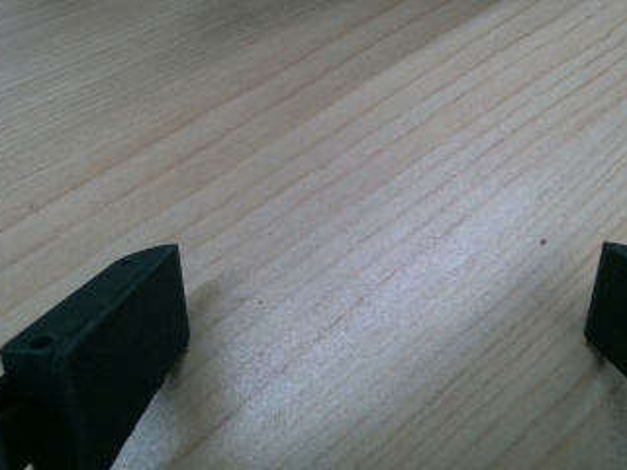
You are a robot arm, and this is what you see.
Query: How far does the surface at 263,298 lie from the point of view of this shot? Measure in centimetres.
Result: 11.1cm or so.
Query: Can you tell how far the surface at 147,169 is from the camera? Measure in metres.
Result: 0.134m, roughly.
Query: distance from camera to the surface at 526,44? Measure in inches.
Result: It's 6.0in away.
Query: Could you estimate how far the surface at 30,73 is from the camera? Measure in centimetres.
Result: It's 15.7cm away.
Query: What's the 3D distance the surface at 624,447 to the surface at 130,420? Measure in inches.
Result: ~4.0in
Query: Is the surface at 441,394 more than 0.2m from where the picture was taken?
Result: no
